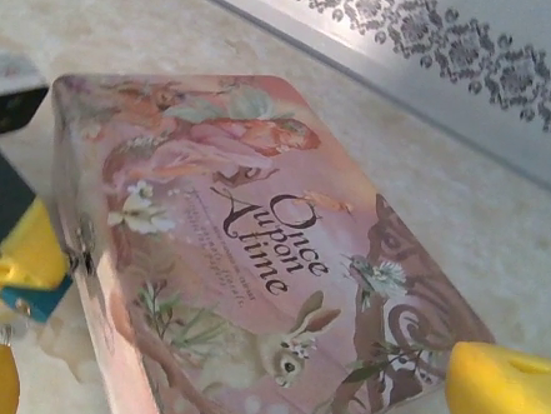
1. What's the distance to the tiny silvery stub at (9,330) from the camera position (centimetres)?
27.8 centimetres
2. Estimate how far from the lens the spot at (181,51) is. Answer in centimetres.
52.9 centimetres
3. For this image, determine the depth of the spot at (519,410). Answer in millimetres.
78 millimetres
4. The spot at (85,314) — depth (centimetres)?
28.8 centimetres
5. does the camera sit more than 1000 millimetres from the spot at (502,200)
No
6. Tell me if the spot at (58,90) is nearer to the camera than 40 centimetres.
Yes
